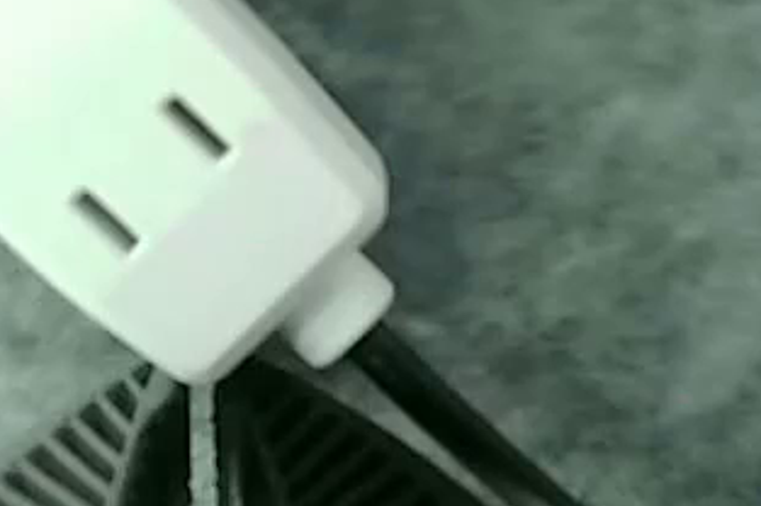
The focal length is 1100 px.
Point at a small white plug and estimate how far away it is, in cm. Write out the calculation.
Position in the image: (44, 47)
Edge pixels: (14, 250), (245, 6)
Span in pixels = √((245 − 14)² + (250 − 6)²) = 336 px
Physical span ≈ 3.0 cm
Depth = focal length × physical span ÷ span in pixels = 1100 × 3.0 ÷ 336 = 9.8 cm
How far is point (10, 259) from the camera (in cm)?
10.8
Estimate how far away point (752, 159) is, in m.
0.10
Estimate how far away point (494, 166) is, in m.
0.10
